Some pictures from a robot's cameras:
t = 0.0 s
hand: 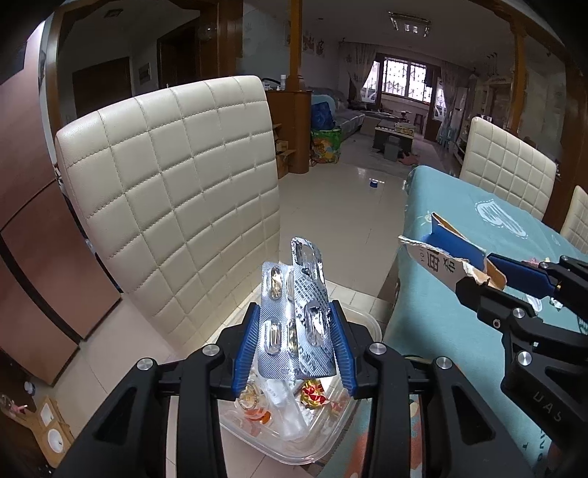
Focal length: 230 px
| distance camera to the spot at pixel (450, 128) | 3.58m |
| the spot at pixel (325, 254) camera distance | 1.35m |
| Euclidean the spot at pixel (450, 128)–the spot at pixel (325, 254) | 4.78m |
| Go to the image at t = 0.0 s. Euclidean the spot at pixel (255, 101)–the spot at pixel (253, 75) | 2.27m |
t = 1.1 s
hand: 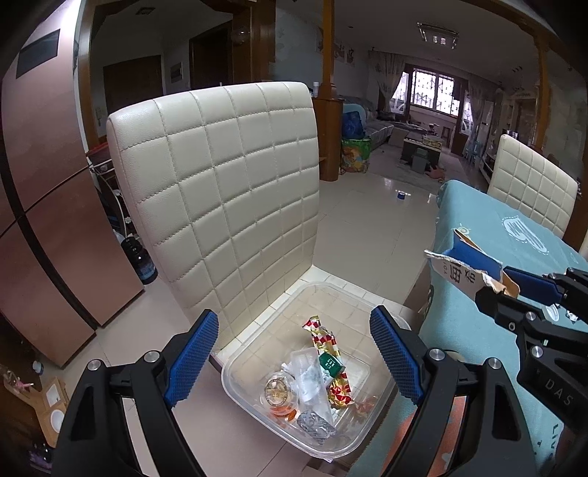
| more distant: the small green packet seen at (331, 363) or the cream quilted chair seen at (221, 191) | the small green packet |
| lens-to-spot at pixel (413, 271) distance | 1.27m |
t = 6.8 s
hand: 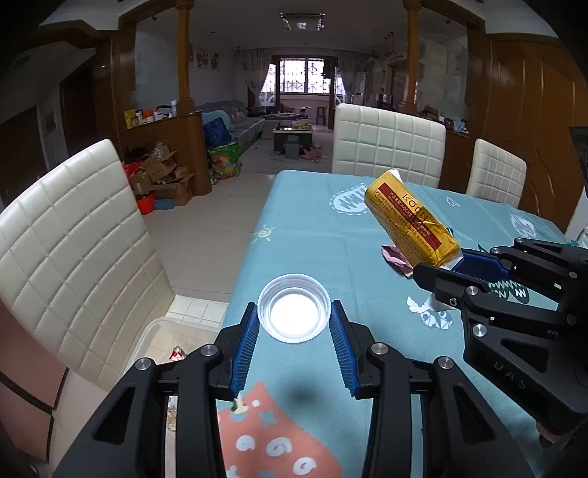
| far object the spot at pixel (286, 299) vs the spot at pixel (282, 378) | the spot at pixel (282, 378) |
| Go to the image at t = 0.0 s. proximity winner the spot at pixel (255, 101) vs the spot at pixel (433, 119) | the spot at pixel (255, 101) |
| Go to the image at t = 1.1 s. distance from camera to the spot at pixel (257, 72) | 1.80m |
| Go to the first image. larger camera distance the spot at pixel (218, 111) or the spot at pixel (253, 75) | the spot at pixel (253, 75) |
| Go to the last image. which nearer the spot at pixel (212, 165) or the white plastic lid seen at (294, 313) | the white plastic lid seen at (294, 313) |
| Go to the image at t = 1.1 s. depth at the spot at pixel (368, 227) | 1.61m |
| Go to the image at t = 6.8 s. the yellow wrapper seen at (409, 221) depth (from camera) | 0.13m |
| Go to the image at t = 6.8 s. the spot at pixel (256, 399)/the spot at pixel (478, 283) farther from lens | the spot at pixel (256, 399) |
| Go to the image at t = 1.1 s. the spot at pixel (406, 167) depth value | 2.74m |
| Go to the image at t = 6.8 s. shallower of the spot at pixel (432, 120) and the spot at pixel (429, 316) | the spot at pixel (429, 316) |
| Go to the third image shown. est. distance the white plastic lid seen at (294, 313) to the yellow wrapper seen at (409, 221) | 0.09m |
